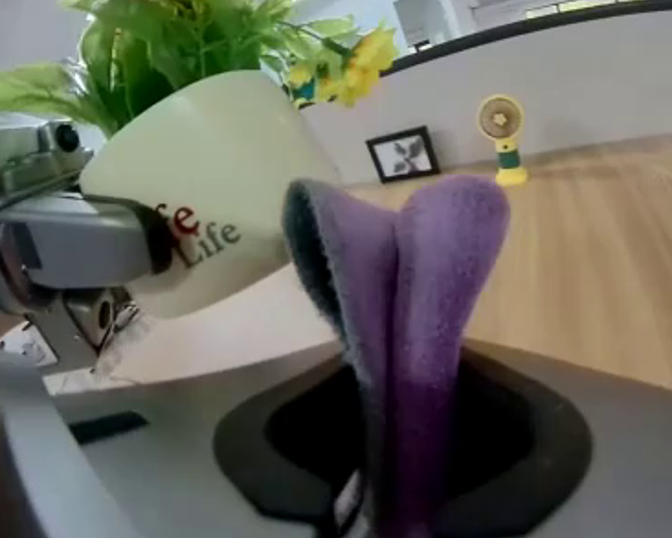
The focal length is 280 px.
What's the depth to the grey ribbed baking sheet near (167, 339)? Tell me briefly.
The camera can't see the grey ribbed baking sheet from here.

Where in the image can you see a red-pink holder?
There isn't a red-pink holder in this view.

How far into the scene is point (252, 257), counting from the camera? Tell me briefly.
Roughly 10.4 centimetres from the viewpoint.

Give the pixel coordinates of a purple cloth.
(417, 303)

